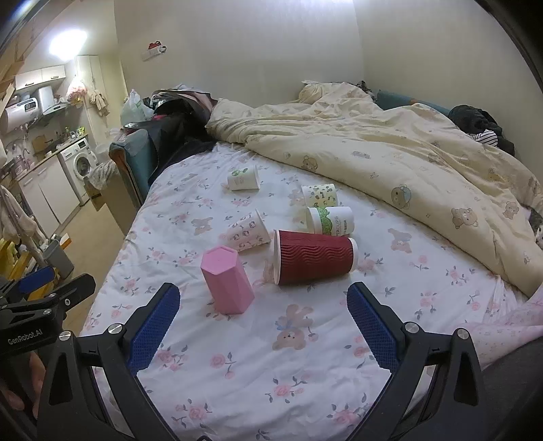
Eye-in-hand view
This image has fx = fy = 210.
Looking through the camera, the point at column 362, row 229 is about thirty-eight centimetres away.
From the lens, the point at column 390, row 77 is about one hundred one centimetres away.
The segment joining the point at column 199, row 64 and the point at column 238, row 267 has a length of one hundred sixty-six centimetres.
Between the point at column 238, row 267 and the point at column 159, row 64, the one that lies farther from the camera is the point at column 159, row 64.
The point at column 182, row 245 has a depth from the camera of forty-three centimetres.
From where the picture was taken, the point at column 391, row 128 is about sixty-nine centimetres away.
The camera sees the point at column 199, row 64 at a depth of one hundred twenty centimetres.
